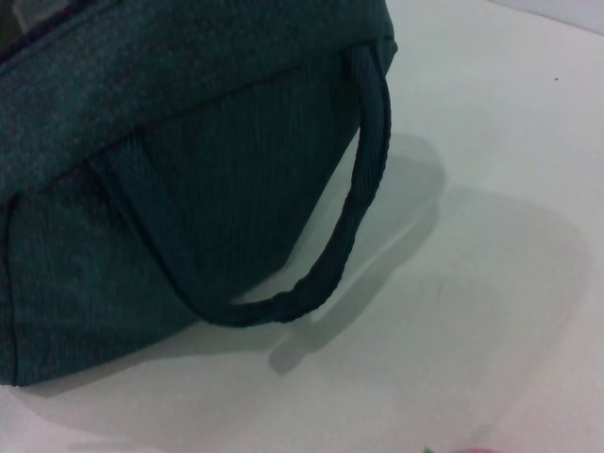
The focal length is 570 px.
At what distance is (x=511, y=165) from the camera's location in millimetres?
332

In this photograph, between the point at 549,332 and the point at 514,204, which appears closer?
the point at 549,332

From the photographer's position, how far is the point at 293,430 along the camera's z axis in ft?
0.749

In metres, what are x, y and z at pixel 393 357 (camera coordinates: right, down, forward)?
(0.036, 0.055, 0.246)

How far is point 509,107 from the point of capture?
37.6cm

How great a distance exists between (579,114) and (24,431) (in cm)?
34.8

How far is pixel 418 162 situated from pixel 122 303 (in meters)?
0.195

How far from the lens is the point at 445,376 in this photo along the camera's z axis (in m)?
0.236

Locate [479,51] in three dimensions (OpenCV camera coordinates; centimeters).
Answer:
(12.9, -13.4, 43.5)

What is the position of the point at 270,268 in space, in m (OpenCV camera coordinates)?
(-0.019, 0.020, 0.284)

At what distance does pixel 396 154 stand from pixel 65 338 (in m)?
0.215

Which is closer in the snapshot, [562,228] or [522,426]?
[522,426]

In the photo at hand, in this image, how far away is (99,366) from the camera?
0.867ft

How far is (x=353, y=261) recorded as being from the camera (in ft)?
0.957

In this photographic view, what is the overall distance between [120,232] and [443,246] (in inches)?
6.30

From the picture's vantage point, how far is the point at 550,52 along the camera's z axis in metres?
0.417

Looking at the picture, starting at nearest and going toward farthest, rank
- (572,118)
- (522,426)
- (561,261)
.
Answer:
(522,426)
(561,261)
(572,118)

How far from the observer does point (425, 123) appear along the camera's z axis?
14.78 inches

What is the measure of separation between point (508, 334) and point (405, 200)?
0.101m

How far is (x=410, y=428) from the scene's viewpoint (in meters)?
0.222

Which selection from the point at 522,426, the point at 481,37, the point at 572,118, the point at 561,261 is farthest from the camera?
the point at 481,37

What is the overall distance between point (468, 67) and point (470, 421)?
0.282 metres

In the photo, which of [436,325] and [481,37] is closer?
[436,325]
